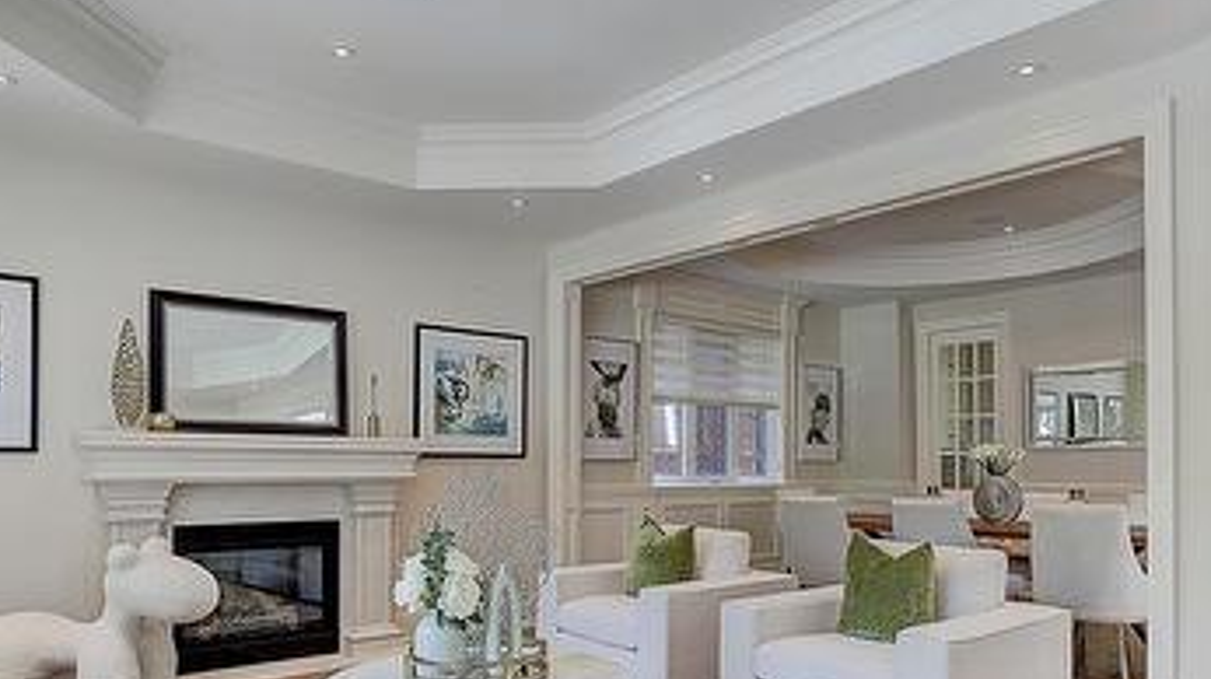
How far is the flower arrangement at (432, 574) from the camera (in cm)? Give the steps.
Edge pixels: (439, 523), (439, 618)
Actual size ≈ 28.6 cm
Size in the image = 618 − 523 = 95 px
Focal length ≈ 950 px
Distance = focal length × actual size / size in the image = 950 × 28.6 / 95 = 286.0 cm
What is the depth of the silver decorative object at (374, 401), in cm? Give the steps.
Edge pixels: (371, 372), (374, 437)
Actual size ≈ 36.9 cm
Size in the image = √((374 − 371)² + (437 − 372)²) = 65 px
Distance = focal length × actual size / size in the image = 950 × 36.9 / 65 = 539.3 cm
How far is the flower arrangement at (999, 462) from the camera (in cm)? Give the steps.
Edge pixels: (969, 458), (1024, 458)
Actual size ≈ 32.0 cm
Size in the image = 1024 − 969 = 55 px
Distance = focal length × actual size / size in the image = 950 × 32.0 / 55 = 552.7 cm
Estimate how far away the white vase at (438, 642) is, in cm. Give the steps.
Edge pixels: (409, 640), (467, 640)
Actual size ≈ 17.5 cm
Size in the image = 467 − 409 = 58 px
Distance = focal length × actual size / size in the image = 950 × 17.5 / 58 = 286.6 cm
